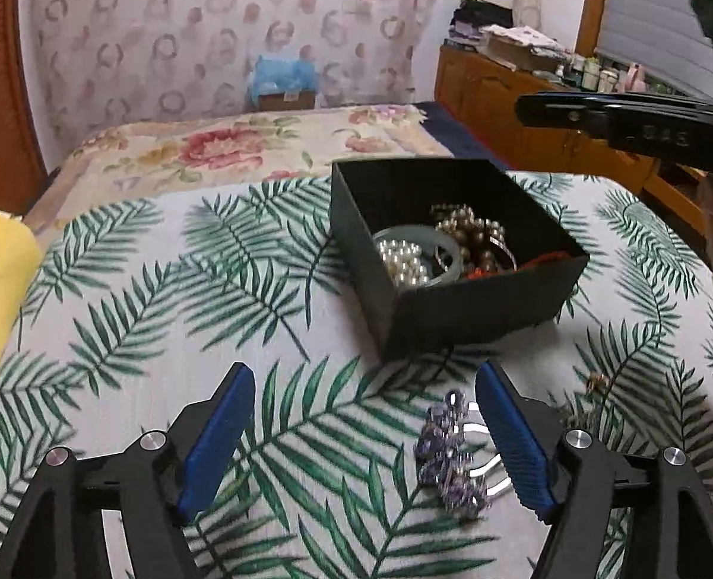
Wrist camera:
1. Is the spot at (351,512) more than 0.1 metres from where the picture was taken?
Yes
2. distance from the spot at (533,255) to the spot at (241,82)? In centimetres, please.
200.9
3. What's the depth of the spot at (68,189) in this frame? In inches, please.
28.7
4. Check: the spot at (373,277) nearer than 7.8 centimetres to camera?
No
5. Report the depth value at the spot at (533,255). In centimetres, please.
23.3
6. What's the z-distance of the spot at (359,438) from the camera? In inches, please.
6.5
